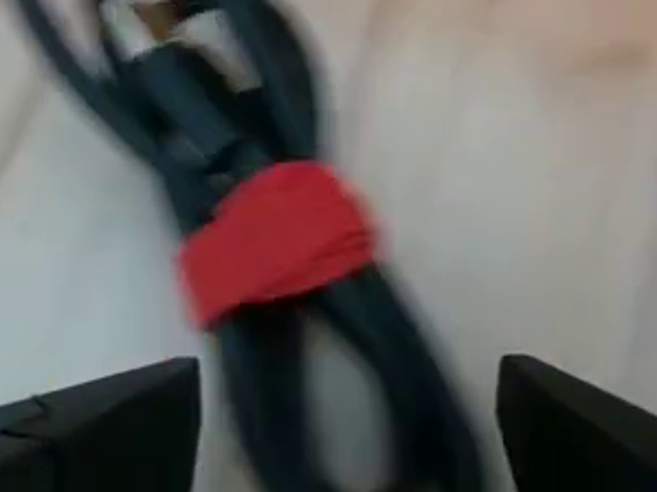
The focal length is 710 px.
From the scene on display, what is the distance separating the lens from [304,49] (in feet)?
0.44

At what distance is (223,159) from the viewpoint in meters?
0.11

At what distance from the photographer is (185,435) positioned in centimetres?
9.4

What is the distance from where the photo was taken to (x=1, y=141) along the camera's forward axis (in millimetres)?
138

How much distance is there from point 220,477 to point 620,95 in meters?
0.10

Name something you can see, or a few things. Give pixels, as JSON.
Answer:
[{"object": "red band", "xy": [273, 242]}]

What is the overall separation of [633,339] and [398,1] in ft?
0.26

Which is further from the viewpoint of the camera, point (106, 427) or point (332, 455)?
point (332, 455)

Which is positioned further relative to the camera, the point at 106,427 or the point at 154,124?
the point at 154,124

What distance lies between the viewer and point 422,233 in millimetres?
131

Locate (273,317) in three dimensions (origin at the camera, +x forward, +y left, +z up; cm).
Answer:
(10.4, 0.8, -1.1)

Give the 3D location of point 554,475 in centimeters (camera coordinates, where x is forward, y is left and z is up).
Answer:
(8.7, -2.7, -2.8)

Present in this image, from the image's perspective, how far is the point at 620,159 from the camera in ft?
0.44

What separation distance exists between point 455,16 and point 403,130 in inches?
1.07

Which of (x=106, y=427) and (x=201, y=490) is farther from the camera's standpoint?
(x=201, y=490)

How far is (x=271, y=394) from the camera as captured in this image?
10.1 cm

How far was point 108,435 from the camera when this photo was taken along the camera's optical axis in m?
0.07
